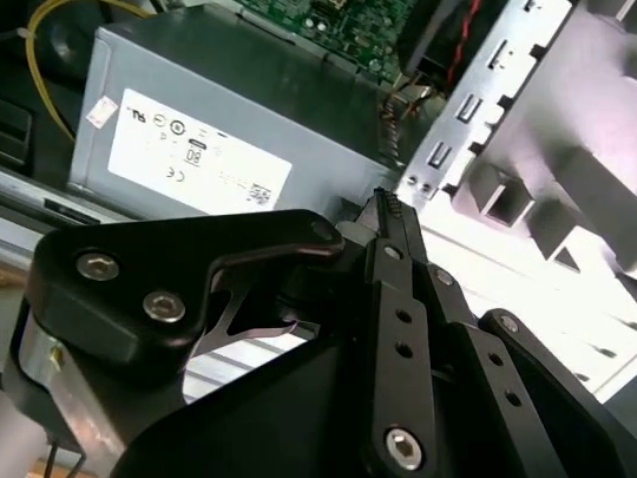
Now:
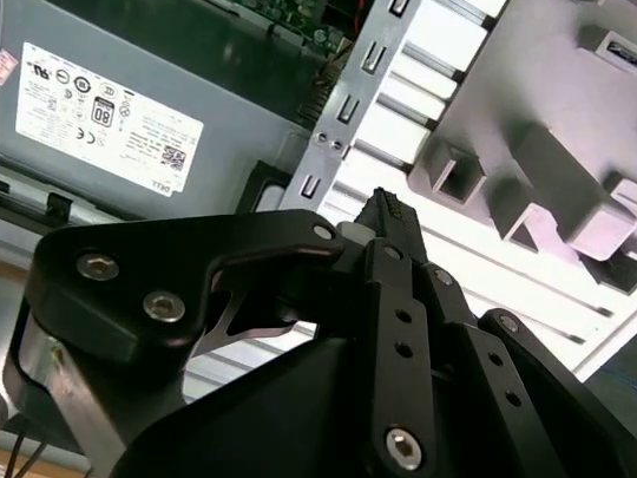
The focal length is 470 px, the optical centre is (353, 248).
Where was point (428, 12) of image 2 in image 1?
hidden
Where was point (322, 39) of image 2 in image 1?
[377, 68]
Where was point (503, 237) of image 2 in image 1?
[547, 258]
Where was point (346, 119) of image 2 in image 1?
[436, 164]
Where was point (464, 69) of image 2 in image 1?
[511, 95]
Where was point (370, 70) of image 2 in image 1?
[465, 119]
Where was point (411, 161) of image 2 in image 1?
[455, 183]
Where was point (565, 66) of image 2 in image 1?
[612, 94]
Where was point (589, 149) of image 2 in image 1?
[631, 172]
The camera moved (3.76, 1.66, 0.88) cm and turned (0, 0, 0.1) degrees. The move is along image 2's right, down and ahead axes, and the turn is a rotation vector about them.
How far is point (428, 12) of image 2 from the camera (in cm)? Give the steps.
In image 1: hidden, so can't triangulate
Depth by eye ≈ 31.9 cm
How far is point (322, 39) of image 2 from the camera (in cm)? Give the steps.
In image 1: (377, 68)
Lens distortion: small
Corrected for the turn = (377, 68) rotated by (0, 0, -0.1) degrees = (377, 68)
Parallax in x = 377 − 322 = 55 px
Pixels from centre = 377 − 353 = 24 px
Depth = (focal length × move right − pixels from centre × move ahead) ÷ parallax = (470 × 3.76 − 24 × 0.88) ÷ 55 = (1767.2 − 21.12) ÷ 55 = 1746.08 ÷ 55 = 31.7 cm
